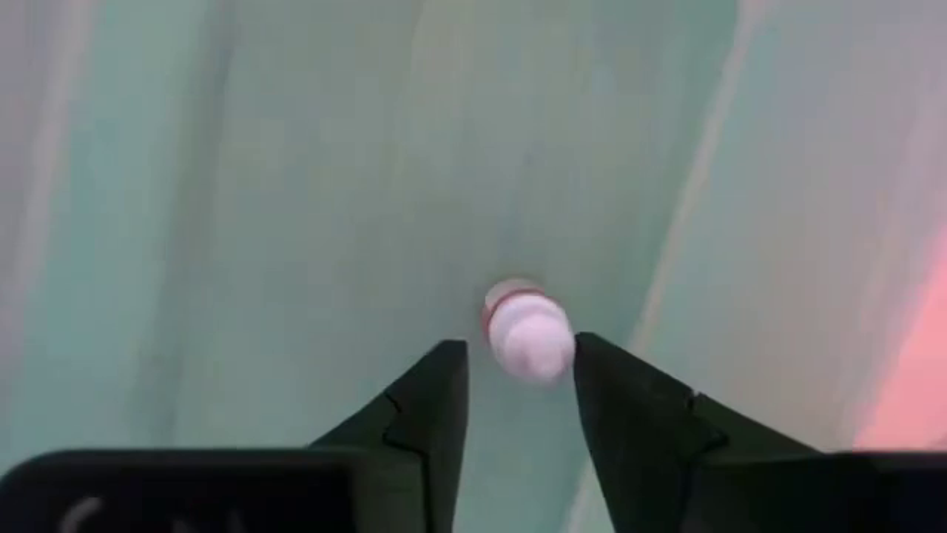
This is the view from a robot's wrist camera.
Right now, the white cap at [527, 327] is 0.5 inches from the gripper tips.
